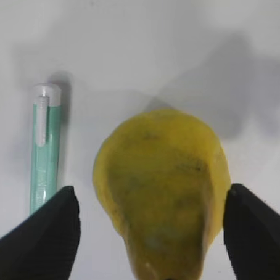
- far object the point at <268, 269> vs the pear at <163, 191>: The pear at <163, 191>.
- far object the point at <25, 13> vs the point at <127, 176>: The point at <25, 13>.
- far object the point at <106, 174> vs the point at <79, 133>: The point at <79, 133>.
